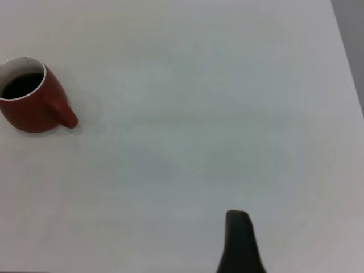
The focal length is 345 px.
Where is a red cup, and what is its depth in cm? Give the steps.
Location: (32, 96)
Opposite edges: (31, 58), (41, 132)
Size in the image = sqrt((41 - 31)^2 + (132 - 58)^2) = 75 px
Real size: about 11.4 cm
Depth = focal length * real size / size in the image = 345 * 11.4 / 75 = 52.4 cm
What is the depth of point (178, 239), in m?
0.473
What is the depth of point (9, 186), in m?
0.512
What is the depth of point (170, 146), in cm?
54.5
